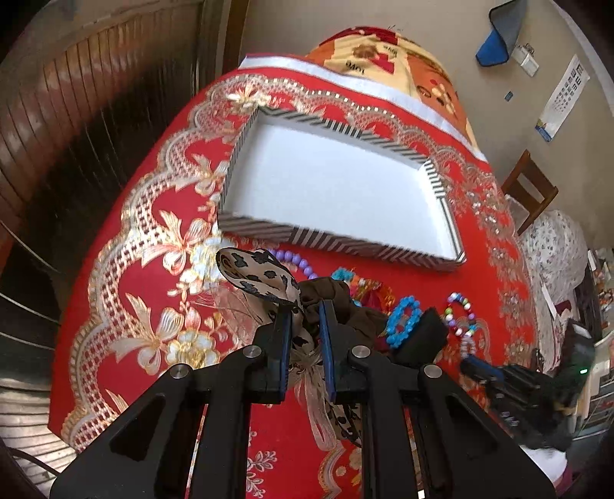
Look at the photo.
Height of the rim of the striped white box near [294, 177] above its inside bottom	0.04 metres
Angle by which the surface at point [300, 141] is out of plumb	88 degrees
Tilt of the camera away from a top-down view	32 degrees
